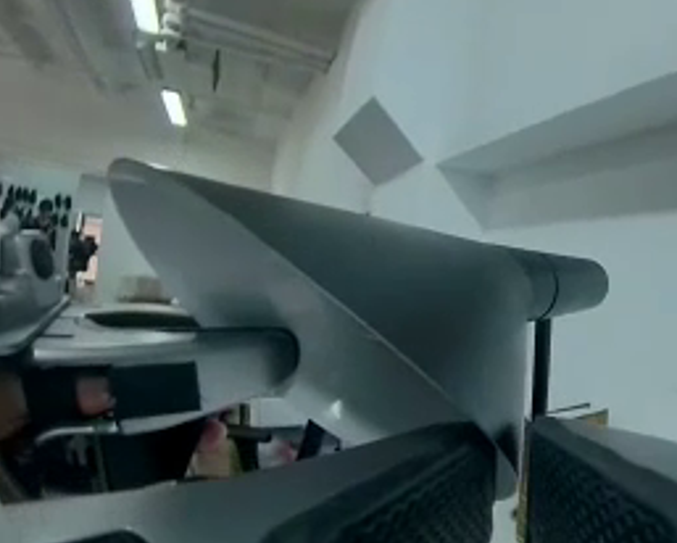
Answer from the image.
- In terms of depth, which comes first from the camera: the point at (193, 370) or the point at (512, 32)?
- the point at (193, 370)
- Which of the point at (185, 112) and the point at (657, 275) is the camera farther from?
- the point at (185, 112)
- Compute the depth of the point at (320, 130) in camera coordinates.
- 306.1 cm
- Order the point at (238, 1) and the point at (246, 357) by distance to the camera: which is closest?
- the point at (246, 357)
